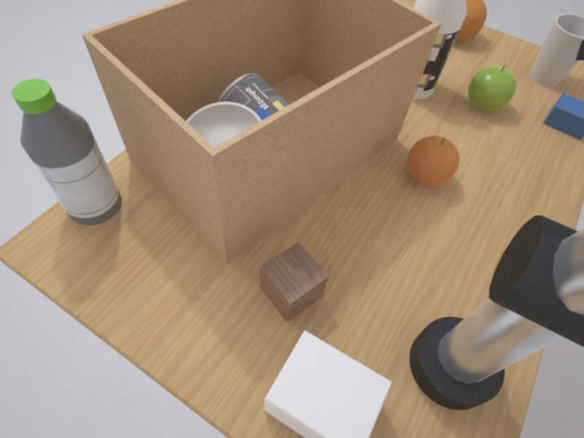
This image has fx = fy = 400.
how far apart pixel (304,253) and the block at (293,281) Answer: About 3.2 centimetres
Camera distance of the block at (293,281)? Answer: About 38.1 centimetres
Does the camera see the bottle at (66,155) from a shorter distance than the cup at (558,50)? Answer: Yes
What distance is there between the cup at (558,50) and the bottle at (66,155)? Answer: About 68.7 centimetres
